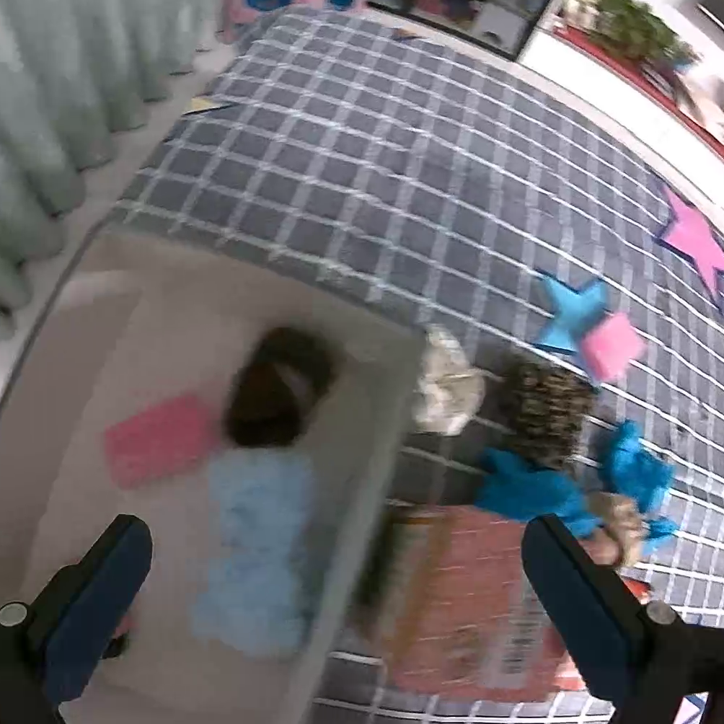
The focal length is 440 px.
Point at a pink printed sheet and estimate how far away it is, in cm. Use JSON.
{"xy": [477, 608], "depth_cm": 15.1}
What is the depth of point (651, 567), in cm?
32.8
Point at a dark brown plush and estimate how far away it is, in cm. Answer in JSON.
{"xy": [278, 391], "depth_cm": 24.0}
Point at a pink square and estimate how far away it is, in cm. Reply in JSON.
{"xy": [614, 345], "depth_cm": 35.1}
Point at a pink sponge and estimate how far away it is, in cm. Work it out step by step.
Position in the image: (159, 438)
Endpoints: (151, 404), (175, 475)
Size in pixels = √((175 - 151)² + (475 - 404)²) = 75 px
Actual size ≈ 4.8 cm
Distance from the camera = focal length · actual size / size in pixels = 440 · 4.8 / 75 = 28.2 cm
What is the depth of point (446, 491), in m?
0.314
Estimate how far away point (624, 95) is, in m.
1.130
